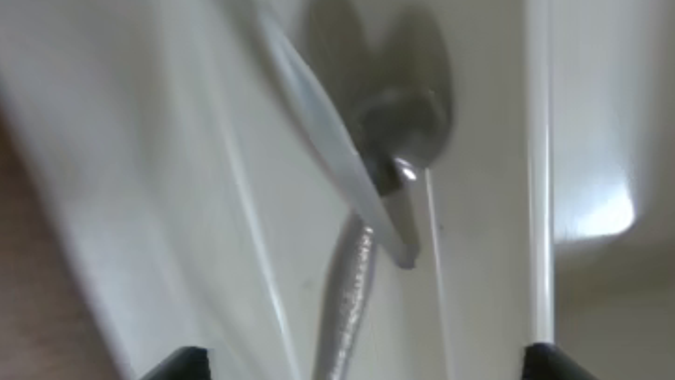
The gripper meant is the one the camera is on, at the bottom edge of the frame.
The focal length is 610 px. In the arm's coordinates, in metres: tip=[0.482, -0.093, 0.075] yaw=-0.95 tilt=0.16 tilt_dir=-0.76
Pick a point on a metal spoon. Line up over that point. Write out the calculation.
Metal spoon: pixel (403, 122)
Spot straight below the gripper: (322, 166)
Offset right in the picture: about 0.020 m
Offset up in the picture: about 0.015 m
Picture right, in the arm's axes = (cos(yaw), sin(yaw)) = (cos(-0.95), sin(-0.95)) = (0.582, -0.813)
Picture up, in the arm's axes = (-sin(yaw), cos(yaw)) = (0.813, 0.582)
Move = offset right * picture right + offset up * picture up = 0.020 * (0.582, -0.813) + 0.015 * (0.813, 0.582) = (0.024, -0.008) m
New position = tip + move = (0.482, -0.093) + (0.024, -0.008) = (0.506, -0.101) m
Distance to move = sqrt(0.024^2 + (-0.008)^2) = 0.025 m
Lined up before the move (within 0.02 m)? 0.025 >= 0.02, so no
